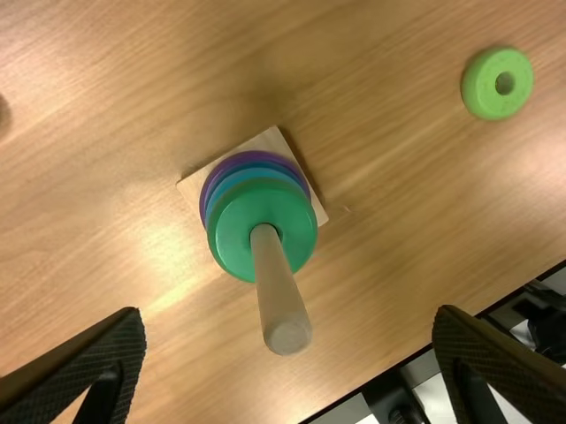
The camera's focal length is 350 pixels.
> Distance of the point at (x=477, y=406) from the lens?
6.5 cm
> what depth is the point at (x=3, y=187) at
24.5 cm
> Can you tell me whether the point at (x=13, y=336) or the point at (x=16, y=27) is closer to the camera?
The point at (x=16, y=27)
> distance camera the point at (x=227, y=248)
17.6 cm
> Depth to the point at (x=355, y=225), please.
29.4 cm
